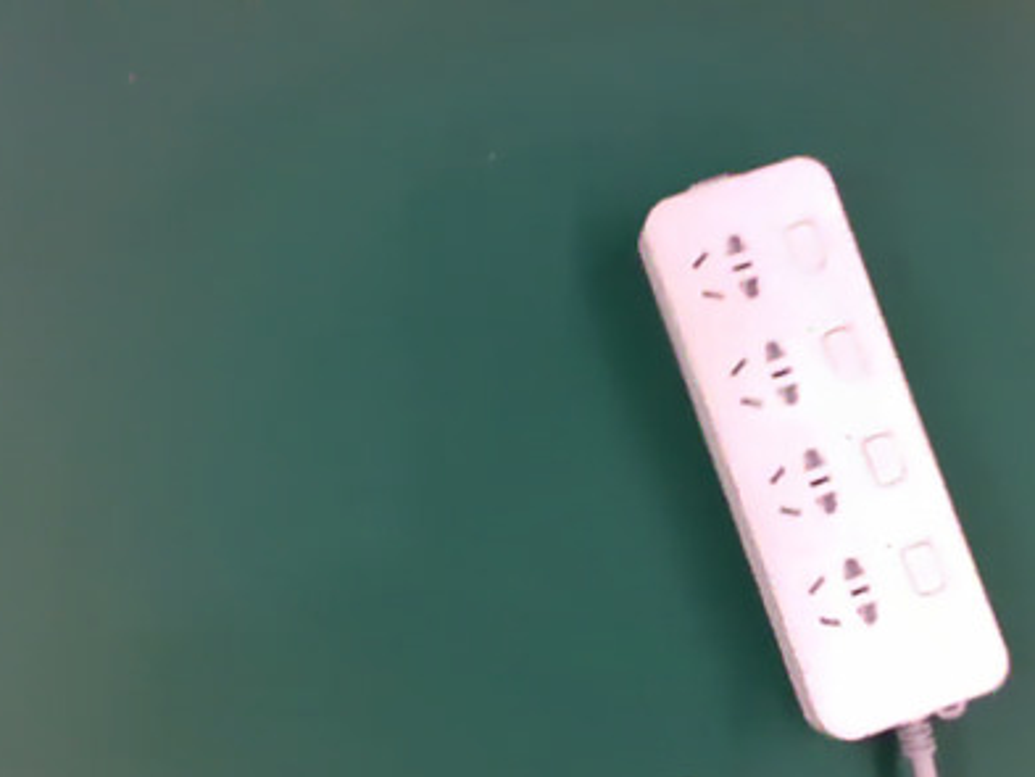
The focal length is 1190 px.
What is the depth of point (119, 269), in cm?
44.7
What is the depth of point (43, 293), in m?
0.444
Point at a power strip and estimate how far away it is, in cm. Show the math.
Location: (891, 643)
Edges: (719, 180), (920, 721)
Apparent size = sqrt((920 - 719)^2 + (721 - 180)^2) = 577 px
Real size: about 20.9 cm
Distance from the camera = focal length * real size / apparent size = 1190 * 20.9 / 577 = 43.1 cm
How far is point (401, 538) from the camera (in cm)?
44.6
